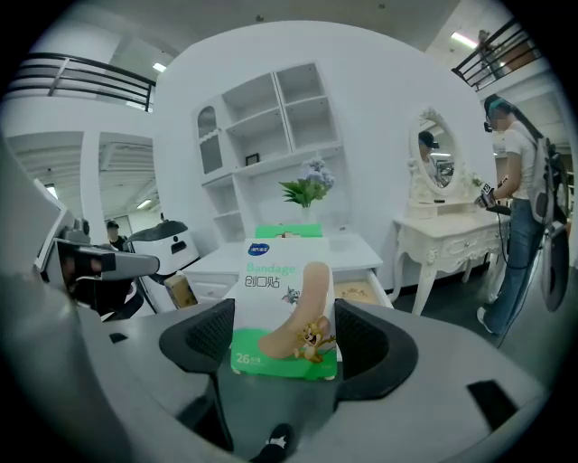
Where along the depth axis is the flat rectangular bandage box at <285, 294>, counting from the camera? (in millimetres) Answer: Roughly 84 millimetres from the viewpoint.
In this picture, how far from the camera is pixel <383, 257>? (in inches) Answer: I'd say 39 inches.
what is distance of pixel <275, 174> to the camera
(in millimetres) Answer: I'd say 995 millimetres.
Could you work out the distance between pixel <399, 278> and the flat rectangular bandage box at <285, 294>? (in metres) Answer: ~1.30 metres
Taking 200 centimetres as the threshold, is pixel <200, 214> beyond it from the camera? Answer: no
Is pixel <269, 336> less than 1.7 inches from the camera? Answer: no
